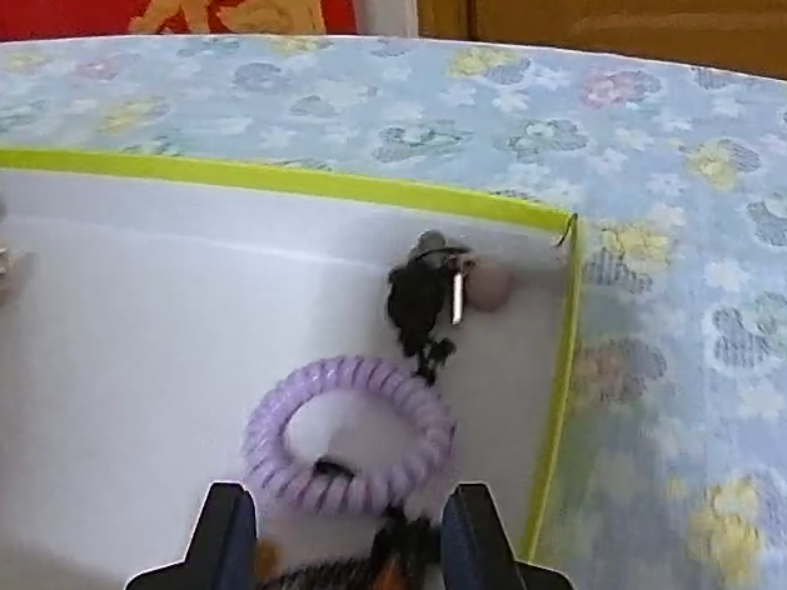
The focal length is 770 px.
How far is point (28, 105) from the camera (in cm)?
35.8
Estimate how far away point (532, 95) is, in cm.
31.0
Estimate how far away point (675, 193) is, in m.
0.260
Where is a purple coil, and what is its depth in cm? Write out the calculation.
Location: (274, 473)
Opposite edges: (246, 432), (453, 438)
Size in the image = √((453 - 246)² + (438 - 432)²) = 207 px
True size ≈ 5.5 cm
Depth = focal length · true size / size in the image = 770 · 5.5 / 207 = 20.5 cm
